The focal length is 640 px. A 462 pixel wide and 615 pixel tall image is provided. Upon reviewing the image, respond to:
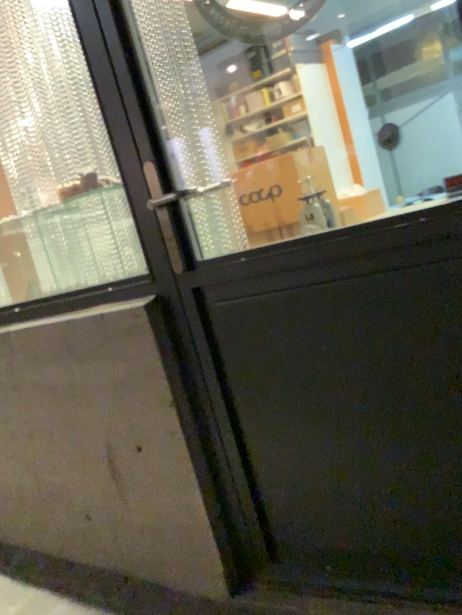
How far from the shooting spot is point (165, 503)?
178 cm

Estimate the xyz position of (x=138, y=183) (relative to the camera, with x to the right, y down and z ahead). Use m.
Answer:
(-0.23, -0.30, 1.55)

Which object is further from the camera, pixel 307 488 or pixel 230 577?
pixel 230 577

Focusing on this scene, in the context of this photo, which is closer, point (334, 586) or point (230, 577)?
point (334, 586)

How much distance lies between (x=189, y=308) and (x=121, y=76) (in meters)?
0.59

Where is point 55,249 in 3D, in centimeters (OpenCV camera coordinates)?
(-67, -22, 243)

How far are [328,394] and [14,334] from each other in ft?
3.26

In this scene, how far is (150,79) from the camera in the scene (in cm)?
165

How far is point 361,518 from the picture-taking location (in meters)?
1.52

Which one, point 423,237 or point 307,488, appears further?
point 307,488

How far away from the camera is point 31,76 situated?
2397 mm

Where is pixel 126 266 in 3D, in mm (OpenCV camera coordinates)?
(-365, -144, 2232)

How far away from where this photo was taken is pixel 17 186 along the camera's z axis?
2.60 metres

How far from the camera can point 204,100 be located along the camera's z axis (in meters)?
2.10

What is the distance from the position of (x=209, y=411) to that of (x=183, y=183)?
0.59 metres

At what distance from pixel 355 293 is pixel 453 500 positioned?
0.49 meters

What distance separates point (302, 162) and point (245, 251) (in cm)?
236

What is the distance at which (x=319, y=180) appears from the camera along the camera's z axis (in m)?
3.80

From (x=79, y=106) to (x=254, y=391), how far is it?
1.43 meters

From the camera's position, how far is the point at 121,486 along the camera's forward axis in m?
1.85

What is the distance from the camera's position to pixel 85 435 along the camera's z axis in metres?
1.87

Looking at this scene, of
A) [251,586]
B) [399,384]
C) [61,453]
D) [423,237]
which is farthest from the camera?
[61,453]

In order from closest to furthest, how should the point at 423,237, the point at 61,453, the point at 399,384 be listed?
the point at 423,237, the point at 399,384, the point at 61,453
